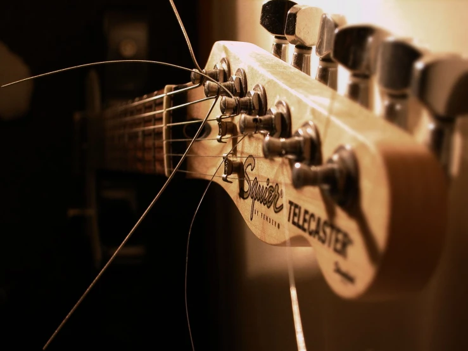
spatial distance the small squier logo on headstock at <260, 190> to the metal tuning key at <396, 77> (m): 0.092
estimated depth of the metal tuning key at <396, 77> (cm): 21.2
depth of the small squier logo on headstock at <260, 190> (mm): 288
